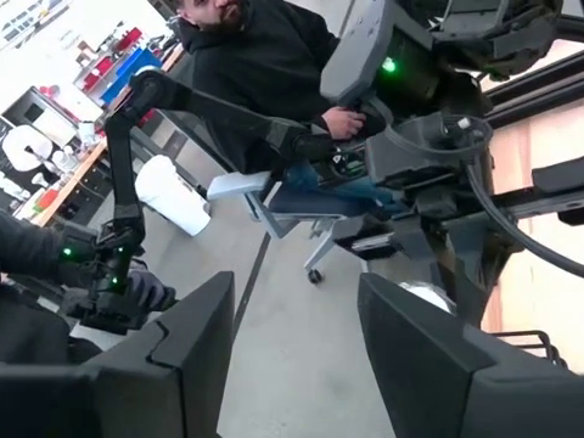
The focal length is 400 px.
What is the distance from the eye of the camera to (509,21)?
274 millimetres

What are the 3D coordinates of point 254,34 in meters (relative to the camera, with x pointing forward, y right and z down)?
(1.186, -0.114, -0.556)

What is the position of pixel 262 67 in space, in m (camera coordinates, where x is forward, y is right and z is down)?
(1.169, -0.091, -0.449)

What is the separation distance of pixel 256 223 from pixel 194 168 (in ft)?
4.011

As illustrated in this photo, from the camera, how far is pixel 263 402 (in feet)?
5.301

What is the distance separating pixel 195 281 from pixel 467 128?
252.9 centimetres

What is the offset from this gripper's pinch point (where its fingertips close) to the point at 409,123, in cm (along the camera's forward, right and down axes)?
(13.8, 7.0, -7.7)

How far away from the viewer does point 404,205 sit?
0.945ft

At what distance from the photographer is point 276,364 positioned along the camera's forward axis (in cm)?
169.8

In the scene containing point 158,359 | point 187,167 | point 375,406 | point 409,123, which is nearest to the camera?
point 158,359

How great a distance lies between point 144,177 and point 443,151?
281.4cm

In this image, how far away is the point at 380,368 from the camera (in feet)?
0.302

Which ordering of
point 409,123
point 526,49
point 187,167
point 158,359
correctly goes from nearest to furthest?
point 158,359 → point 409,123 → point 526,49 → point 187,167

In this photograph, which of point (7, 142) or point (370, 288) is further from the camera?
point (7, 142)

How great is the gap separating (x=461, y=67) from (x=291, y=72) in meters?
0.981

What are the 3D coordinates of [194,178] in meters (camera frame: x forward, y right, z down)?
(3.346, -0.847, -0.350)

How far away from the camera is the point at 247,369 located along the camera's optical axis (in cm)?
178.7

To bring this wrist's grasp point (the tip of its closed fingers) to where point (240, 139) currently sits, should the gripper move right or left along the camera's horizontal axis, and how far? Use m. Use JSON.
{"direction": "left", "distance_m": 0.155}

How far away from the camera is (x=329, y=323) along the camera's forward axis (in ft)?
5.451

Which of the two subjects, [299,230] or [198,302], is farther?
[299,230]

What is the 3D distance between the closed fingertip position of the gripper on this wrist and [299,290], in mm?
1829

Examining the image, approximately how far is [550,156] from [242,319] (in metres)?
1.736

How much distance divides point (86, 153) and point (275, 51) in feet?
6.825

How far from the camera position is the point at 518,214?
0.263 metres

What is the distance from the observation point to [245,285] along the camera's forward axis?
222.2 cm

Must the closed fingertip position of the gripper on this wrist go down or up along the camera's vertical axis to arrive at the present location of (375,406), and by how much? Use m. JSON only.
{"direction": "down", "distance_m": 0.598}

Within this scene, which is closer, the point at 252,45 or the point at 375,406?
the point at 252,45
